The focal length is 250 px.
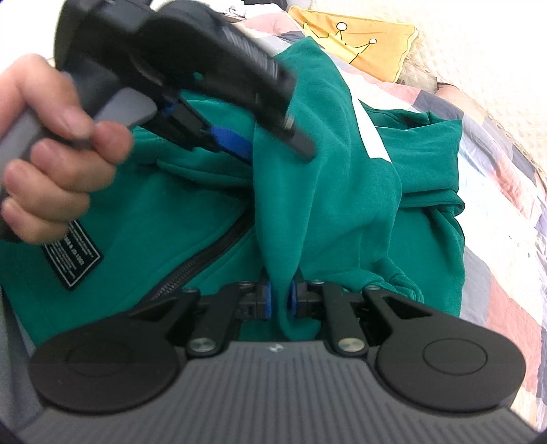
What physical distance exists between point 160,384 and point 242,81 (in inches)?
5.01

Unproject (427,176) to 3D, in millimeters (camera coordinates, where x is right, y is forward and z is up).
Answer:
(193, 290, 45)

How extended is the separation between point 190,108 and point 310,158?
0.324ft

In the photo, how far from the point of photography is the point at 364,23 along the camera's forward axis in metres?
0.824

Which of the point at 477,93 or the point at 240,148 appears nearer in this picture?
the point at 240,148

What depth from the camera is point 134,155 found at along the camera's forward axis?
0.734ft

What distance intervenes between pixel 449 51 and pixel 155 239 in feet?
3.973

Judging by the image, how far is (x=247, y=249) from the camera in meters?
0.200

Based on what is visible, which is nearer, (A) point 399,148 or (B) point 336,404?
(B) point 336,404

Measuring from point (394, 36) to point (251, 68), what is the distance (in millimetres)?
1055

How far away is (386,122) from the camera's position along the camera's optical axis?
0.393 meters

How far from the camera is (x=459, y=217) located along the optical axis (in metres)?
0.388

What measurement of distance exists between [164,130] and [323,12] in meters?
1.189

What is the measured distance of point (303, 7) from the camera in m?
1.113

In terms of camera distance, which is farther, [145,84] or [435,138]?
[435,138]

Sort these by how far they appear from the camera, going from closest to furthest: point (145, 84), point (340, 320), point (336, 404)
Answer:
point (336, 404) → point (340, 320) → point (145, 84)

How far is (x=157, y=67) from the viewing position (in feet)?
0.341

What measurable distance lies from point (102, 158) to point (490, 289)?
0.506m

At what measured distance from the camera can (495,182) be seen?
22.20 inches

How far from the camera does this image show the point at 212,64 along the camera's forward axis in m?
0.102

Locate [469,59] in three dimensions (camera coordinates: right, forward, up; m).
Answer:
(0.794, 0.695, 0.637)

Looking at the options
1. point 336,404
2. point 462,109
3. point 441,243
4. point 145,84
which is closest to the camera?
point 336,404

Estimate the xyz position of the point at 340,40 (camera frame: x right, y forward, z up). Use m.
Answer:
(0.248, 0.849, 0.705)
